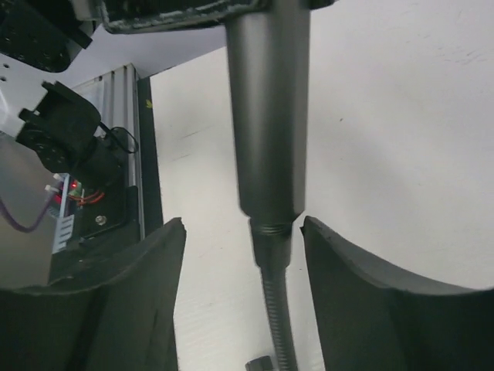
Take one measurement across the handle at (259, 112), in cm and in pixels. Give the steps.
True span ≈ 2.8 cm
Opposite edges: (232, 112), (306, 112)
Span in pixels = 306 − 232 = 74 px
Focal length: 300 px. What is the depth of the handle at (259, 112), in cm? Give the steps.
Depth = focal length × true span / span in pixels = 300 × 2.8 / 74 = 11.4 cm
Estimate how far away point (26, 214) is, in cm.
47.4
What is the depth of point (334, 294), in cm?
9.8
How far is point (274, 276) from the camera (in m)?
0.141
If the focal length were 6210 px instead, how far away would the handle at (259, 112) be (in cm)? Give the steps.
Depth = focal length × true span / span in pixels = 6210 × 2.8 / 74 = 235.0 cm
